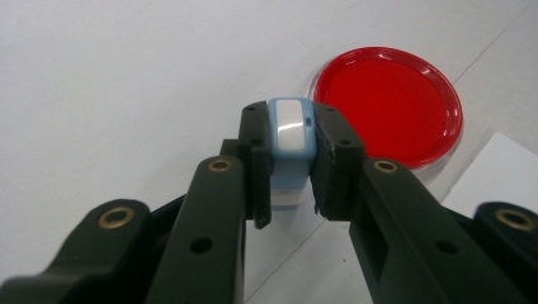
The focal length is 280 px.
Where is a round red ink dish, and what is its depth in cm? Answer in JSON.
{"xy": [388, 105], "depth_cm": 14.2}
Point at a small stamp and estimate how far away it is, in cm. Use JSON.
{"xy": [291, 136], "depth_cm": 9.7}
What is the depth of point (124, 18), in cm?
18.7
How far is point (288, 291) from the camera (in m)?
0.117
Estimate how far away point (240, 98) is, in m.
0.159
